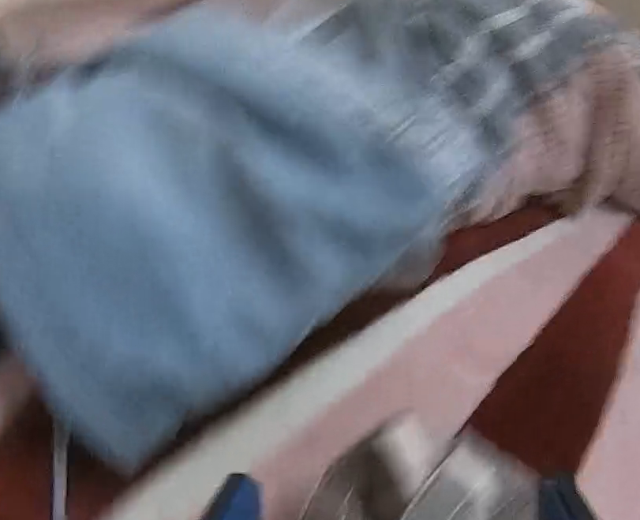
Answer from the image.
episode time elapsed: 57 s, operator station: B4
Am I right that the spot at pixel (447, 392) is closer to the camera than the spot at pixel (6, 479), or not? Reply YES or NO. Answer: NO.
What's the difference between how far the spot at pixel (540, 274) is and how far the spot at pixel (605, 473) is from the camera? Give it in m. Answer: 0.19
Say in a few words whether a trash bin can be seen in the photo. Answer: No, there's no trash bin.
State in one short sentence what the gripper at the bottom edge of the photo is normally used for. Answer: It is normally used for grasping and holding objects.
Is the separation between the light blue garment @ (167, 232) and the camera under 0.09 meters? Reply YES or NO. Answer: NO.
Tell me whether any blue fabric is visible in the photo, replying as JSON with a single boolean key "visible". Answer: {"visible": true}
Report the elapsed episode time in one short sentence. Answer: The elapsed episode time is 57 s.
